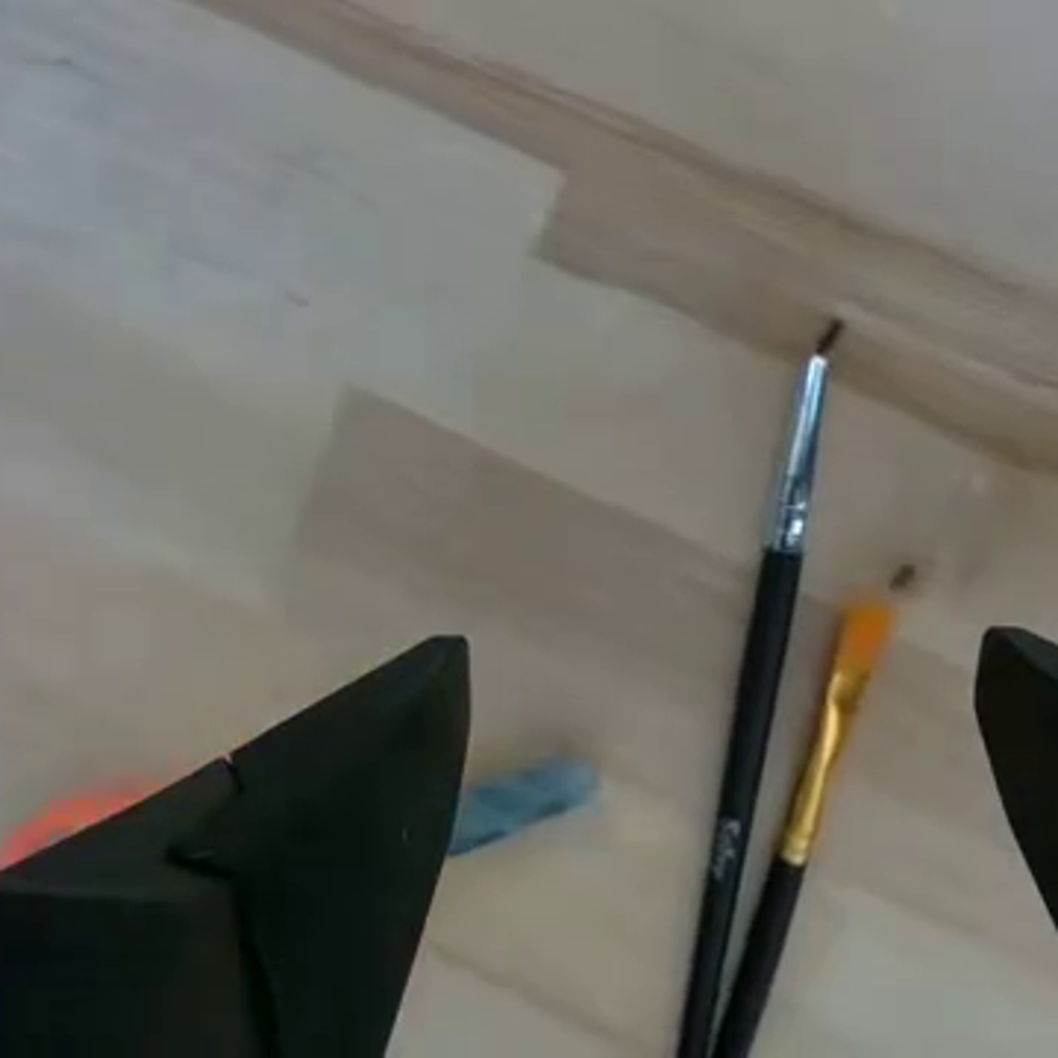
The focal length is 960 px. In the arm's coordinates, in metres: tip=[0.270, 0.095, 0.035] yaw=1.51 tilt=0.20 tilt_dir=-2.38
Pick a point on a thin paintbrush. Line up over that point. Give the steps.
Thin paintbrush: pixel (774, 592)
Going straight down, the gripper lands at: (765, 562)
Error right in the picture: about 0.001 m
Error up in the picture: about -0.005 m
Picture right, in the arm's axes = (cos(yaw), sin(yaw)) = (cos(1.51), sin(1.51)) = (0.061, 0.998)
Picture up, in the arm's axes = (-sin(yaw), cos(yaw)) = (-0.998, 0.061)
Move = error right * picture right + error up * picture up = 0.001 * (0.061, 0.998) + (-0.005) * (-0.998, 0.061) = (0.005, 0.001) m
Goal = tip + move = (0.270, 0.095) + (0.005, 0.001) = (0.275, 0.096) m
Length of the move = sqrt(0.005^2 + 0.001^2) = 0.005 m
Lined up to begin with (within 0.02 m)? 0.005 < 0.02, so yes
